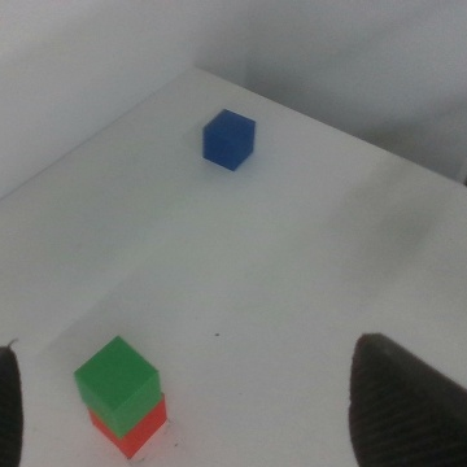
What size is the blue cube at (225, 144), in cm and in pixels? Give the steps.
Real size ≈ 6.9 cm
Opposite edges: (218, 163), (238, 114)
Size in pixels = √((238 - 218)² + (163 - 114)²) = 53 px
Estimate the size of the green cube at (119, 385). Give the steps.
Real size ≈ 6.6 cm
Opposite edges: (92, 358), (146, 413)
Size in pixels = √((146 - 92)² + (413 - 358)²) = 77 px
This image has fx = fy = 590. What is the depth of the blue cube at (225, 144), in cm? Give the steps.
Depth = focal length × real size / size in pixels = 590 × 6.9 / 53 = 76.8 cm
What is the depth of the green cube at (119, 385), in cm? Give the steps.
Depth = focal length × real size / size in pixels = 590 × 6.6 / 77 = 50.6 cm
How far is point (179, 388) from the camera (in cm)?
58.6
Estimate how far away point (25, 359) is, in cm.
62.1
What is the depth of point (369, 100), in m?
0.919
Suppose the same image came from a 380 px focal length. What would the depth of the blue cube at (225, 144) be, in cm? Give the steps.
Depth = focal length × real size / size in pixels = 380 × 6.9 / 53 = 49.5 cm
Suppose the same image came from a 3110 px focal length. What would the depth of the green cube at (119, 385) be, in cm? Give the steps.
Depth = focal length × real size / size in pixels = 3110 × 6.6 / 77 = 266.6 cm
